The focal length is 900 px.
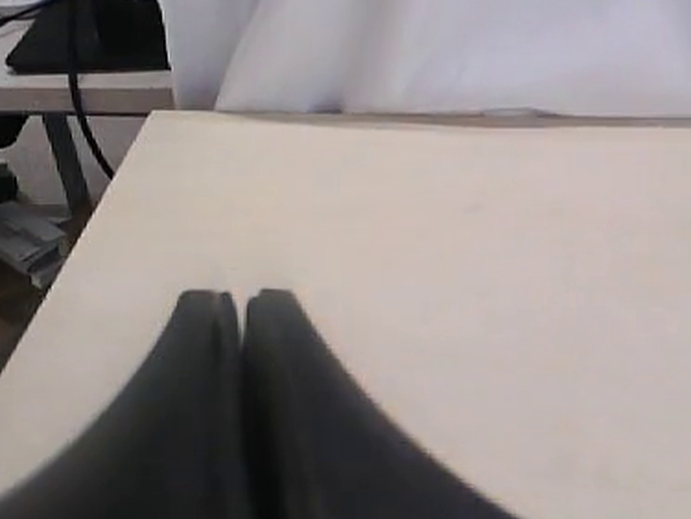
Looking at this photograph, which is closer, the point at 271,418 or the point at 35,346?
the point at 271,418

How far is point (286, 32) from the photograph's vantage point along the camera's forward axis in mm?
601

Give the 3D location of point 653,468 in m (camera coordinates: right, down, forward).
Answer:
(0.124, 0.084, 0.403)

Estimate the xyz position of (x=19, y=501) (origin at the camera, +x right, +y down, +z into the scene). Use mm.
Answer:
(-24, 18, 68)

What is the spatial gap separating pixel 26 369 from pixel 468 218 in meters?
0.265

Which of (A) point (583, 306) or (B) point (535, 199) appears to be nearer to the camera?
(A) point (583, 306)

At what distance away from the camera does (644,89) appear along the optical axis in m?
0.616

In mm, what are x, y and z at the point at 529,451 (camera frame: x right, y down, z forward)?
(77, 80, 410)

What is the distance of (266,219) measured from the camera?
0.548 m

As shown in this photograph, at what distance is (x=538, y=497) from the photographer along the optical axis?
1.282 feet

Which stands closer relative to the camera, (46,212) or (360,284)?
(360,284)

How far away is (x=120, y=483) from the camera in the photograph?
0.233 feet

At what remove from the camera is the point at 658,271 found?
0.507 metres

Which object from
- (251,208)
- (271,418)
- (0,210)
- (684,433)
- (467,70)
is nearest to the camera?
(271,418)

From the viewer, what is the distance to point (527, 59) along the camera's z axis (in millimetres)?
615

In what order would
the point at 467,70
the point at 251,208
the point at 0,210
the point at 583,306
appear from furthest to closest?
the point at 0,210 > the point at 467,70 > the point at 251,208 > the point at 583,306

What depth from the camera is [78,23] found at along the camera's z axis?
29.68 inches

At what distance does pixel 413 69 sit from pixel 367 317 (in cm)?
21.6

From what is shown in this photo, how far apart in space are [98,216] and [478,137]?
10.23 inches

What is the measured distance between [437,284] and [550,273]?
0.061 m

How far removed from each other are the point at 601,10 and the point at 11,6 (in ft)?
1.731

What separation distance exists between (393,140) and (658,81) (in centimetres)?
17.4

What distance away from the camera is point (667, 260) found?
0.514 meters
